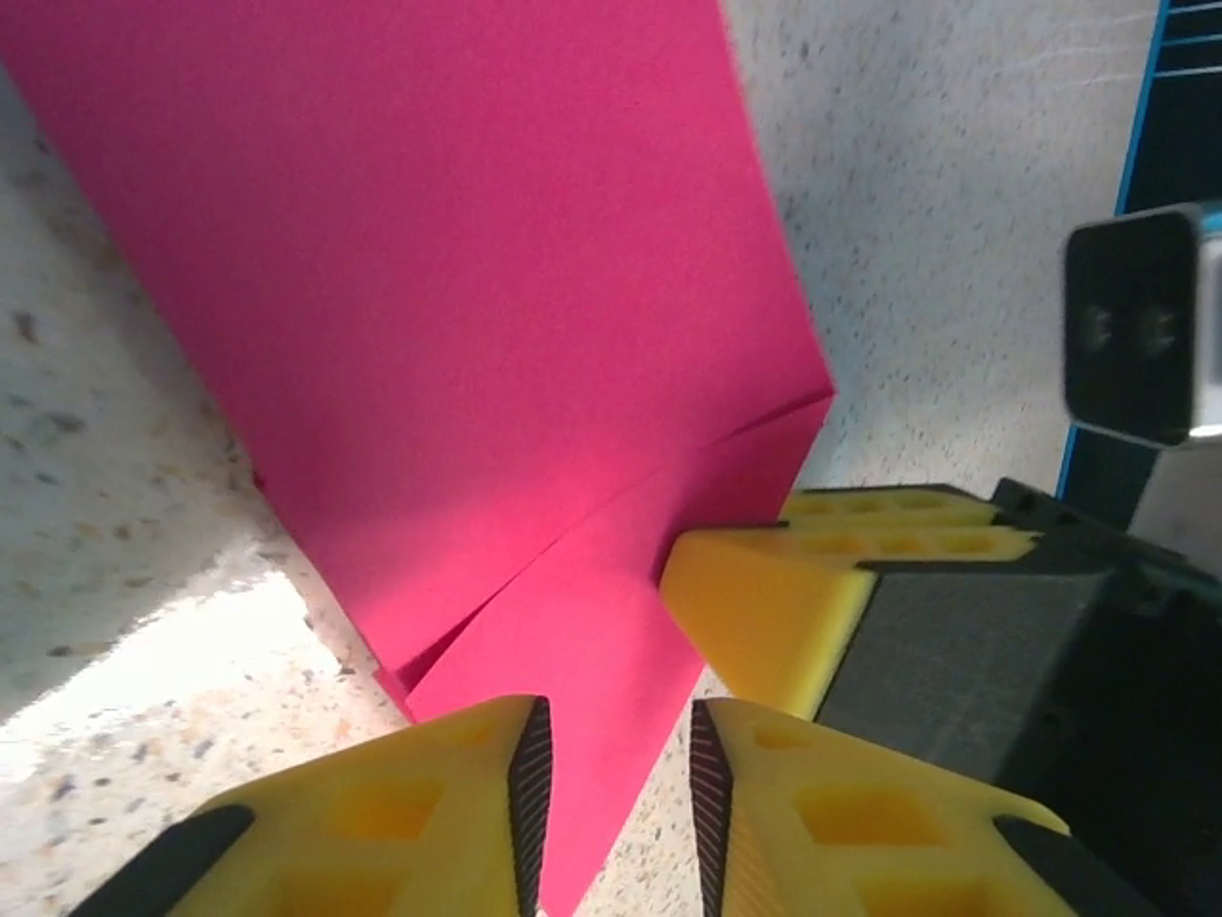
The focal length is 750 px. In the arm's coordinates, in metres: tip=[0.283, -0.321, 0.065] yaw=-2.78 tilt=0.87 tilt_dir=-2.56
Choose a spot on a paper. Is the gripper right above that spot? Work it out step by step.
Paper: at (461, 247)
Where the gripper would land: (415, 612)
Offset right in the image: about 0.011 m
Offset up in the image: about 0.057 m
Image right, in the arm's axes = (cos(yaw), sin(yaw)) = (cos(-2.78), sin(-2.78)) = (-0.935, -0.354)
Image up, in the arm's axes = (-sin(yaw), cos(yaw)) = (0.354, -0.935)
Move = offset right * image right + offset up * image up = 0.011 * (-0.935, -0.354) + 0.057 * (0.354, -0.935) = (0.010, -0.057) m
New position = tip + move = (0.283, -0.321) + (0.010, -0.057) = (0.293, -0.378) m
Distance to move = sqrt(0.010^2 + (-0.057)^2) = 0.058 m
Lined up (within 0.02 m)? 0.058 >= 0.02, so no
